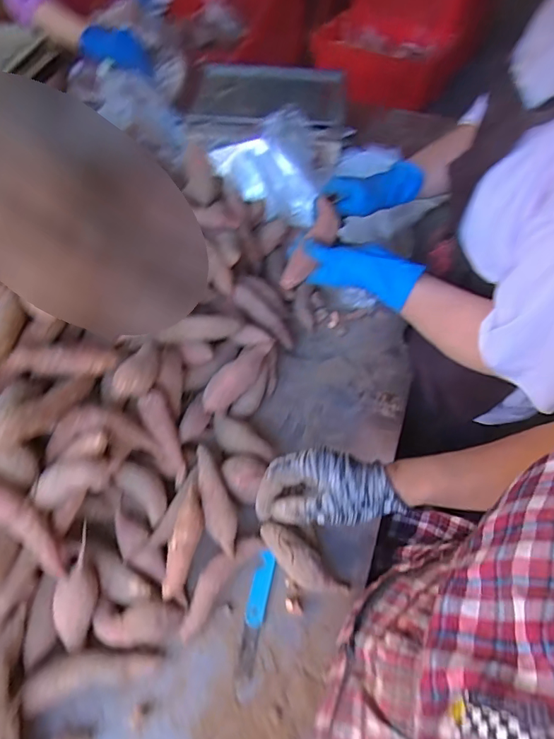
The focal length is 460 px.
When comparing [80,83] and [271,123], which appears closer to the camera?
[271,123]

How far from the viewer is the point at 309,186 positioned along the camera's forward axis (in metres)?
0.894

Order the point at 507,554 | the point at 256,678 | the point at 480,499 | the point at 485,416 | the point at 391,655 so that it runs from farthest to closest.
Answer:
the point at 485,416 → the point at 256,678 → the point at 480,499 → the point at 391,655 → the point at 507,554

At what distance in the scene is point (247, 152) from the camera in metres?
0.880

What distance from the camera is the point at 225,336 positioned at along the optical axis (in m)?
0.648

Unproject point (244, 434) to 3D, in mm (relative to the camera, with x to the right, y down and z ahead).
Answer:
(-42, 83, 588)

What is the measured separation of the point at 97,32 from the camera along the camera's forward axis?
1.078 metres

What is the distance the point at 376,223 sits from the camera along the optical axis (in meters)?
0.824

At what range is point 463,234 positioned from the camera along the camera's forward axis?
527mm

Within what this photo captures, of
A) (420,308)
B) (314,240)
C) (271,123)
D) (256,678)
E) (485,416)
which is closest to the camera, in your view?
(256,678)

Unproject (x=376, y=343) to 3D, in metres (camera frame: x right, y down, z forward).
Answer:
(0.159, -0.041, 0.737)

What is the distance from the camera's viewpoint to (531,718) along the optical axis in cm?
18.1

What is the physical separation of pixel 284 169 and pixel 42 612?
805mm

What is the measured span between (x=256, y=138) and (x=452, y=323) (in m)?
0.568

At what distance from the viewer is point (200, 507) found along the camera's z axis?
517 millimetres

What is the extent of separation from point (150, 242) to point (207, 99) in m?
0.567

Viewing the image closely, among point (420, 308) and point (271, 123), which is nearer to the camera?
point (420, 308)

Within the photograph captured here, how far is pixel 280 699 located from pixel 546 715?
0.354 metres

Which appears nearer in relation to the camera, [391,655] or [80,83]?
[391,655]

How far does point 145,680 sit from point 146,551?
0.396 ft

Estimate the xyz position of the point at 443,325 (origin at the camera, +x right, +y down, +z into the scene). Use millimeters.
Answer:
(195, -52, 540)

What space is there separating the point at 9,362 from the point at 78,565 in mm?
231

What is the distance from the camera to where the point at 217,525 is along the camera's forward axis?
20.23 inches
